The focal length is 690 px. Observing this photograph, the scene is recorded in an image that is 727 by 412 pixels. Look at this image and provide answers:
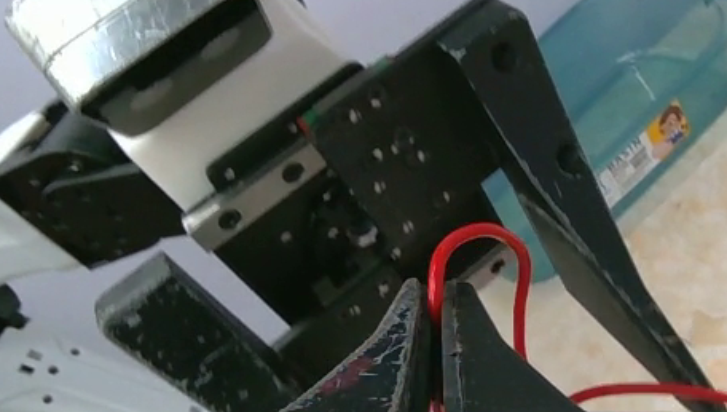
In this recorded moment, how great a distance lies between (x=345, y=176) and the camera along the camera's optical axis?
181 mm

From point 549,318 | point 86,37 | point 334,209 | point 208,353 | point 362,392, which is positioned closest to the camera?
point 362,392

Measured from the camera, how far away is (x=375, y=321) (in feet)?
0.67

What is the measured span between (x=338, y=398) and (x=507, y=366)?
24 millimetres

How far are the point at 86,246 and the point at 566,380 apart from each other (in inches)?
15.86

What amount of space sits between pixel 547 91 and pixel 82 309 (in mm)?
696

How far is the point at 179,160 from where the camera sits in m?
0.17

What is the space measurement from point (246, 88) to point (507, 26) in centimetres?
6.5

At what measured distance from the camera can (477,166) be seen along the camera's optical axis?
0.19 m

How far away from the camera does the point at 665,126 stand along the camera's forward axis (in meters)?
0.58

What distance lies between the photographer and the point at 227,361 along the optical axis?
0.579 ft

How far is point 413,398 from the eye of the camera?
0.277 feet

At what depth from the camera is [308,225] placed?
0.657 ft

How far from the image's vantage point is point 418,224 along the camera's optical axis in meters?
0.19

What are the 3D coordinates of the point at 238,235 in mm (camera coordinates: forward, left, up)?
(192, 33, -8)

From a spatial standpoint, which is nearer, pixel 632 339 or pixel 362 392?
pixel 362 392

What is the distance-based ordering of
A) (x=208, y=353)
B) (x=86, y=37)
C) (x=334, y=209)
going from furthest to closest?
(x=334, y=209) > (x=208, y=353) > (x=86, y=37)

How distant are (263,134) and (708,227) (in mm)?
481

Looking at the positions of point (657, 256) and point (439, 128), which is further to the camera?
point (657, 256)

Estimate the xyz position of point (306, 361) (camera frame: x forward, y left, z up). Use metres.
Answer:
(0.203, 0.015, -0.045)

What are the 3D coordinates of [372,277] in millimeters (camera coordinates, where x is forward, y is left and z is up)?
(203, -3, -21)

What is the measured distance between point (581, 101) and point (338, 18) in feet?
0.95
